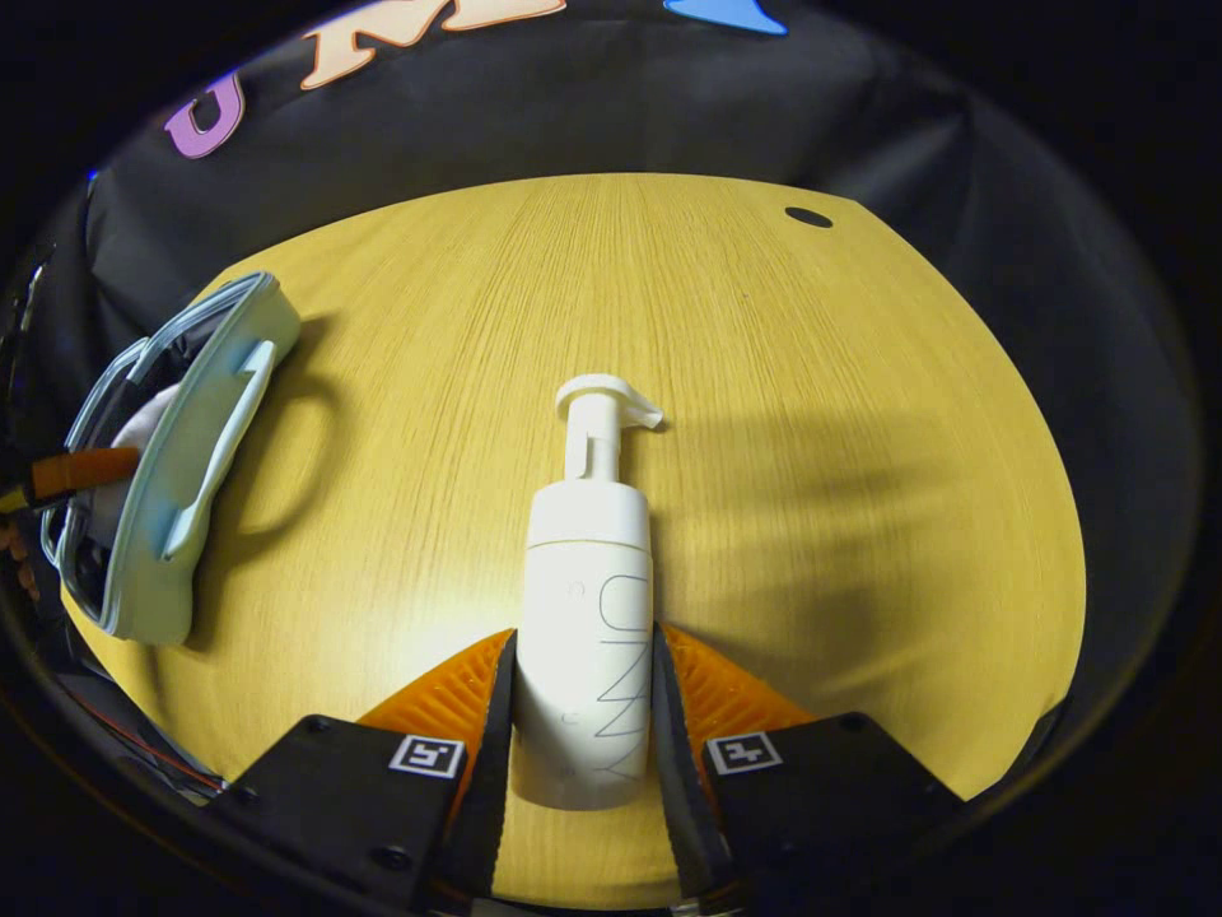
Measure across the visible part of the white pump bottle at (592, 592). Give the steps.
Actual size ~ 4.3 cm
Edges: (523, 590), (653, 595)
Size in the image = sqrt((653 - 523)**2 + (595 - 590)**2) = 130 px
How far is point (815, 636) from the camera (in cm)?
13.0
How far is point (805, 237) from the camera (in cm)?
26.9
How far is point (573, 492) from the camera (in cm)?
13.7
